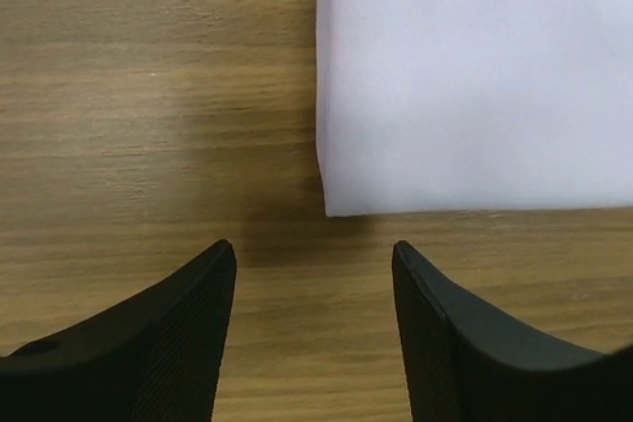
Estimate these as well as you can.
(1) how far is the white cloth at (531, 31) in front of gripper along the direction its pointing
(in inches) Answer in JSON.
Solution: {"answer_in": 1.5}
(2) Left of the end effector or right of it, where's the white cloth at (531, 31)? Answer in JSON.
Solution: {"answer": "right"}
